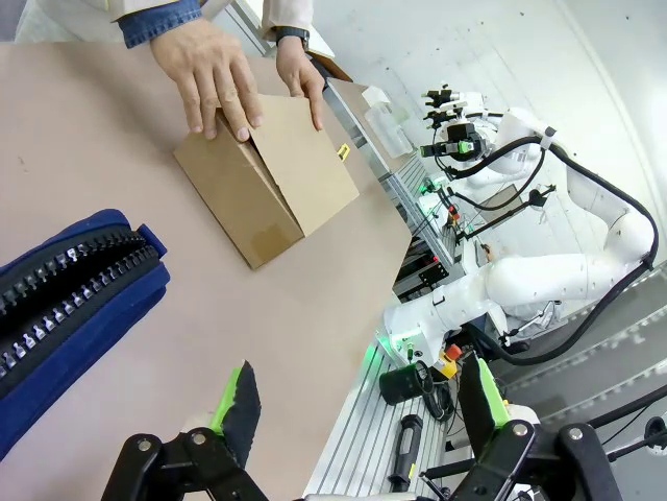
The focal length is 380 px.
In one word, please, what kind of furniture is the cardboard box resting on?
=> Table.
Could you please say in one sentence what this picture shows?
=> A person's hands are holding a cardboard box on a table, with a blue zippered pouch nearby and a white robot arm in the background.
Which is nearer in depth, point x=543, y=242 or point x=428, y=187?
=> point x=428, y=187
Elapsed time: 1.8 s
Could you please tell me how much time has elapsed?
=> The elapsed time is 1.8 seconds.
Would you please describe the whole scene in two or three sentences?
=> A person in a light-coloured coat with a blue cuff rests both hands on a brown cardboard box on a pinkish-beige tabletop. An open dark blue pouch with a chunky zipper lies on the left, and black gripper fingers with green edges reach in from the bottom. To the right, a white robot arm with black cables stands against pale walls.
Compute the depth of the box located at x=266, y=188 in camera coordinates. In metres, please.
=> 0.4
